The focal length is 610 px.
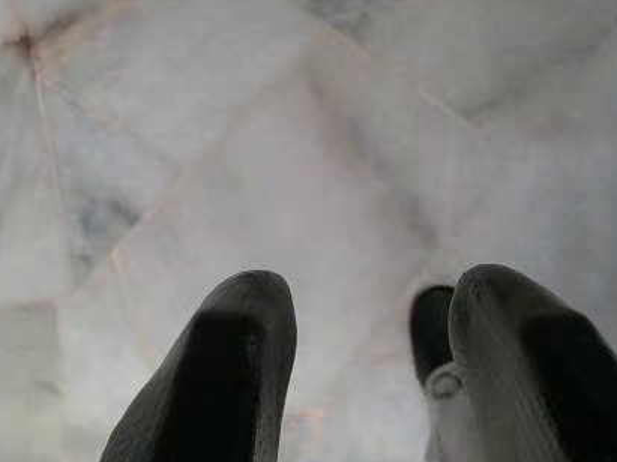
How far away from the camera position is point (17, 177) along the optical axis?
0.756m

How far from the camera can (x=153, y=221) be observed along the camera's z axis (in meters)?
0.716

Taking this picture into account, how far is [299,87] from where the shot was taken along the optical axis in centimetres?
68.8

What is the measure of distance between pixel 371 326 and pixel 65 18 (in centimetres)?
52.1

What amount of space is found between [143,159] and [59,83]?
0.147m

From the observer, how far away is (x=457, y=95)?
65.3 cm

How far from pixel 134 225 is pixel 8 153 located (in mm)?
191

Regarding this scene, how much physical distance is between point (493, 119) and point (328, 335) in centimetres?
29.0

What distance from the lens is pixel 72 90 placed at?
0.746m

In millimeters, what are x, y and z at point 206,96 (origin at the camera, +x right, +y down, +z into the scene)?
(-117, -153, 710)

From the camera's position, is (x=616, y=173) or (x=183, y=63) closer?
(x=616, y=173)

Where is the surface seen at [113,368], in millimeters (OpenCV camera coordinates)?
(-228, 161, 719)

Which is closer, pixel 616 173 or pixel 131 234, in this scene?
pixel 616 173

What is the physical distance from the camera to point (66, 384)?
731 mm

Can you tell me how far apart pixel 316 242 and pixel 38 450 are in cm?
42.2

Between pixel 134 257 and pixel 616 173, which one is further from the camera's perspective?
pixel 134 257

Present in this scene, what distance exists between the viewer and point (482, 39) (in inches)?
25.65

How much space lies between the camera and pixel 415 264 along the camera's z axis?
0.649 metres

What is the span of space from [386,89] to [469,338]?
602 millimetres

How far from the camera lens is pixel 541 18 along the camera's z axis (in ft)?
2.105

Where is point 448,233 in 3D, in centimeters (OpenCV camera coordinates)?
(14.8, 0.3, 64.5)
